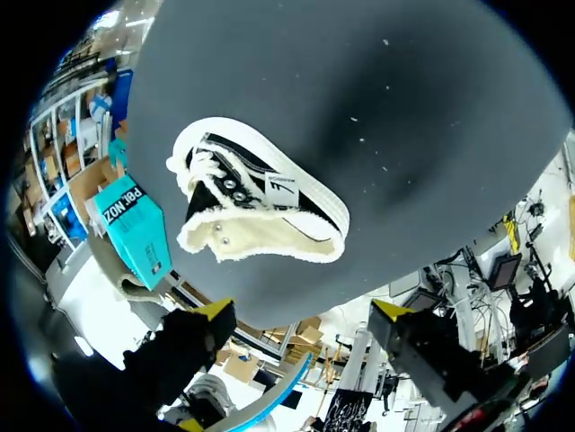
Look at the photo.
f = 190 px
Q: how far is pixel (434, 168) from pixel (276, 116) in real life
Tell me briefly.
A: distance from pixel (276, 116) to pixel (434, 168) is roughly 18.3 centimetres
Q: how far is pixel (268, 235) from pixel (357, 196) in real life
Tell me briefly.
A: distance from pixel (357, 196) to pixel (268, 235) is roughly 11.7 centimetres
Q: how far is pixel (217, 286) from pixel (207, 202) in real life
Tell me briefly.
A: distance from pixel (207, 202) to pixel (217, 286) is roughly 46.6 centimetres
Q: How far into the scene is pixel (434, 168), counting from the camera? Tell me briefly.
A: The camera depth at pixel (434, 168) is 15.5 centimetres.
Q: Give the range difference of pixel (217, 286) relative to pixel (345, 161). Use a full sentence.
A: The front-to-back separation from pixel (345, 161) back to pixel (217, 286) is 34.4 centimetres.
